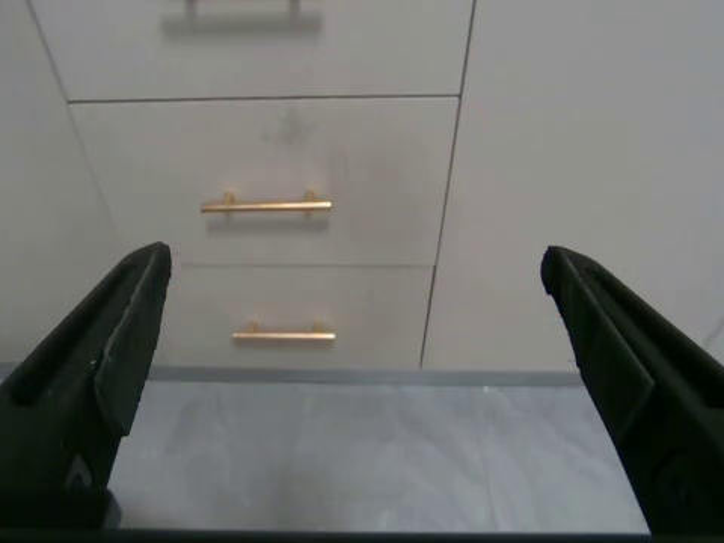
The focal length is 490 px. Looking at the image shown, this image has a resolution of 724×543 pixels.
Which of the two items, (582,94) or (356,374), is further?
(356,374)

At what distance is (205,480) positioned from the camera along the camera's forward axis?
2.539 feet

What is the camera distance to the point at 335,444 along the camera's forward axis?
0.811 meters

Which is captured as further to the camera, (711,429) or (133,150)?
(133,150)

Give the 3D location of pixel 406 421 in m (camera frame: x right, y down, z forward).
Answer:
(0.072, 0.253, 0.838)

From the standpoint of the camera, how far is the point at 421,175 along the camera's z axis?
1.910 ft

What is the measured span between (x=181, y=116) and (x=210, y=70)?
0.210 feet

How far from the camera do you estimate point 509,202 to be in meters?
0.610

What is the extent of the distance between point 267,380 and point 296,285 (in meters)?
0.266

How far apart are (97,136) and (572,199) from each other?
566 millimetres

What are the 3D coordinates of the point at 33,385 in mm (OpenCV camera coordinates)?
(-51, 18, 73)

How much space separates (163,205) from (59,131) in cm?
14.1

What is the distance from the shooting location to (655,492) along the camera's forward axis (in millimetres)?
87

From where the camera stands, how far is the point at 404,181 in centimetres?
58.7

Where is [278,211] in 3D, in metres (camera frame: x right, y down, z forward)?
(-0.103, -0.072, 0.594)

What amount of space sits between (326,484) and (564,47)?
669 mm

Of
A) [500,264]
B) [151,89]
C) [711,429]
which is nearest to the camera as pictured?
[711,429]

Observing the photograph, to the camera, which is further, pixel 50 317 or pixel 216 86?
pixel 50 317

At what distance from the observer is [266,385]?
87.9 cm

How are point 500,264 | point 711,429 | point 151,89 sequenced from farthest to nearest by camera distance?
point 500,264, point 151,89, point 711,429

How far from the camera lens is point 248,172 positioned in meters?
0.582

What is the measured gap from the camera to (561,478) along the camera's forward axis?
2.572 feet

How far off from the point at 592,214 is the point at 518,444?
39.5 centimetres
